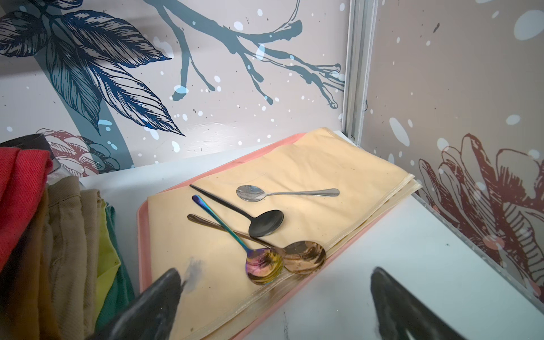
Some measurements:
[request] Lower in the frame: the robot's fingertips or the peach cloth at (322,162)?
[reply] The robot's fingertips
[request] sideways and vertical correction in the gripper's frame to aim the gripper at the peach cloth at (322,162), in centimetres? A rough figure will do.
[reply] 9cm right, then 7cm down
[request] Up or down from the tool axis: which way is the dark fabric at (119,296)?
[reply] Down
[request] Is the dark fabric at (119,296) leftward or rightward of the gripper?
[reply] Left
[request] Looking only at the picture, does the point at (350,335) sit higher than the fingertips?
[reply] No
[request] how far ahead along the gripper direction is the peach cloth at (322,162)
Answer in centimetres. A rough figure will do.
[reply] Approximately 27cm
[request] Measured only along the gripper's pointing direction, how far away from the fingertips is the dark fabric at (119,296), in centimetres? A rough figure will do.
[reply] Approximately 5cm
